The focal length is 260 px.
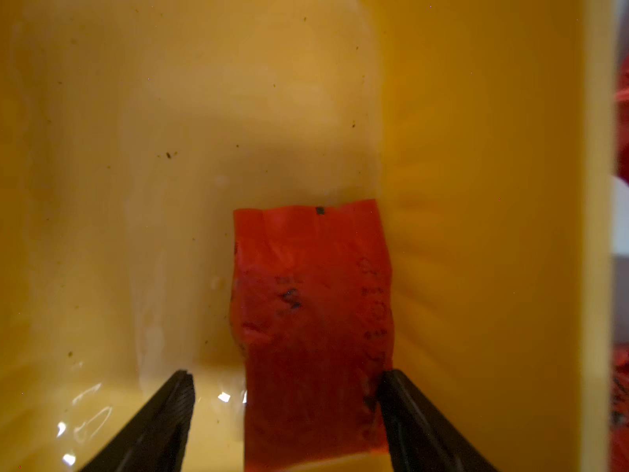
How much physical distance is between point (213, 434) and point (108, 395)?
0.047 meters

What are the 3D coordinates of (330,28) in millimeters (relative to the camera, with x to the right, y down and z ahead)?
(6, -75, 102)

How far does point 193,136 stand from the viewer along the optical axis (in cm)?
10.0

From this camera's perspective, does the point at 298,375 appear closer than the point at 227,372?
Yes

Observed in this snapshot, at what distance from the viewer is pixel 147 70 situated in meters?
0.095

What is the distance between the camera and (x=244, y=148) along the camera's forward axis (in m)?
0.102

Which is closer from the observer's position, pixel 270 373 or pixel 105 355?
pixel 270 373

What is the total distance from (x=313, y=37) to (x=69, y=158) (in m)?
0.105

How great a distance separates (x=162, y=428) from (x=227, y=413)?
46 mm

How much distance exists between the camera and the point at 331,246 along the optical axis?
8.6cm

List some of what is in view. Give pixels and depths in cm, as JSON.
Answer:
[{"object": "tea bag", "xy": [311, 306], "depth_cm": 8.3}]

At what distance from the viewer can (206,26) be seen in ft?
0.315

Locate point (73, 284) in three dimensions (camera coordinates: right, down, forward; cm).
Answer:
(-9.8, 1.8, 9.8)

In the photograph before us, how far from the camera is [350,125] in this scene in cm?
10.6

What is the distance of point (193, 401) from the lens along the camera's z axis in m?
0.093

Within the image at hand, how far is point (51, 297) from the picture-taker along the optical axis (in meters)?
0.097

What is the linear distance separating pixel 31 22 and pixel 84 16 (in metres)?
0.019
